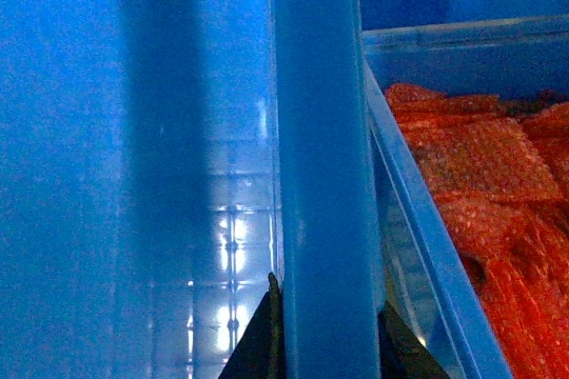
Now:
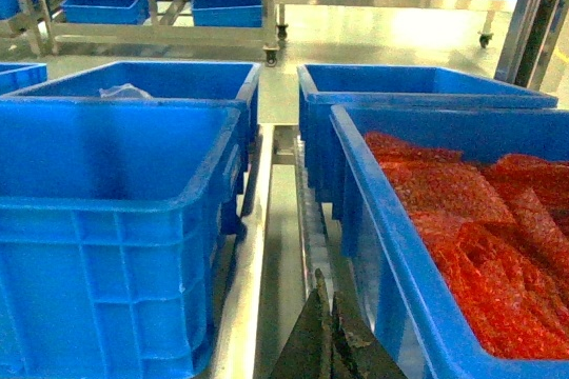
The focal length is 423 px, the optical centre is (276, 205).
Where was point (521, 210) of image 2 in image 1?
[566, 175]
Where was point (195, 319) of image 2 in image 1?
hidden
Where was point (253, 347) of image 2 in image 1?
hidden
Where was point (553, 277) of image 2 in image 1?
out of view
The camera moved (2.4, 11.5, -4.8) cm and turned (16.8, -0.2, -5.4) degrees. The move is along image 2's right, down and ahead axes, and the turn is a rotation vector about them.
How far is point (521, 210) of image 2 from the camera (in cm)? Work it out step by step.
In image 1: (566, 175)
Lens distortion: small
Without the rotation = (566, 175) rotated by (-16.8, 0.2, 5.4) degrees = (573, 330)
Shift in y = 330 − 210 = 120 px
Pixels from centre = 330 − 205 = 125 px
Depth = (focal length × move down − pixels from centre × move ahead) ÷ shift = (423 × 11.5 − 125 × (-4.8)) ÷ 120 = (4864.5 − (-600)) ÷ 120 = 5464.5 ÷ 120 = 45.5 cm
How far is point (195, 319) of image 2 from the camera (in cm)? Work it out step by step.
In image 1: hidden, so can't triangulate
Depth by eye ≈ 33.5 cm
